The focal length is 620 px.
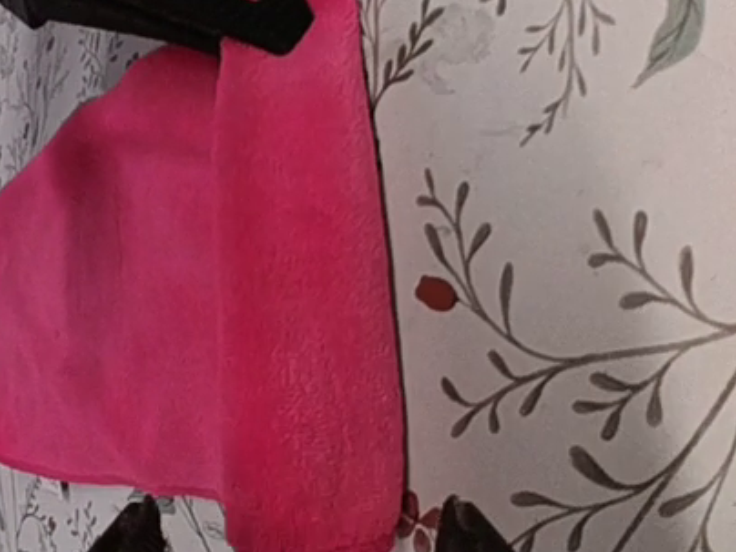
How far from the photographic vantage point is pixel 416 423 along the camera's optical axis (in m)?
0.142

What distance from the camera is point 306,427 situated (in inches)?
4.98

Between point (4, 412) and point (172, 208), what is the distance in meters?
0.183

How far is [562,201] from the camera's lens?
4.80 inches

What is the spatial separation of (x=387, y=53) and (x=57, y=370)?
0.188 meters

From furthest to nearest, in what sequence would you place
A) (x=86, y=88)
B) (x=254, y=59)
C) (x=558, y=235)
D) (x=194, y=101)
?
(x=86, y=88), (x=194, y=101), (x=254, y=59), (x=558, y=235)

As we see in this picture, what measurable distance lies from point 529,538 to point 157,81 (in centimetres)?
17.1

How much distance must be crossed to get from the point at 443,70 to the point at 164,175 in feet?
0.325

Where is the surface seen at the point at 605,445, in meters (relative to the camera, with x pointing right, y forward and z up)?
(0.046, 0.113, -0.033)

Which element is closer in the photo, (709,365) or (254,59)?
(709,365)

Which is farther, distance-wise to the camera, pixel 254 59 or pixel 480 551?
pixel 254 59

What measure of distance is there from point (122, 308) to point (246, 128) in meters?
0.098

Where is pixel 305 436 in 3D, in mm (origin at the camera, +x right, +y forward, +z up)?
(-13, 126, -33)

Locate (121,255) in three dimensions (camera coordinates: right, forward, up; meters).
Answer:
(-0.087, 0.208, 0.006)

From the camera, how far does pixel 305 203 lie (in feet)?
0.453

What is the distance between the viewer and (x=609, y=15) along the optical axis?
115 millimetres

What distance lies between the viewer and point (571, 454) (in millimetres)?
117

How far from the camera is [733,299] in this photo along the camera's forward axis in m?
0.099

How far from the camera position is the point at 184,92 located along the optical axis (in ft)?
0.599

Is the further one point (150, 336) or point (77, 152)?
point (77, 152)

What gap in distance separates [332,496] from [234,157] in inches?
3.14

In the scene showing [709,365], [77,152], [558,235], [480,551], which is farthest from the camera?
[77,152]

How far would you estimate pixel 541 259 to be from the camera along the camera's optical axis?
4.90 inches
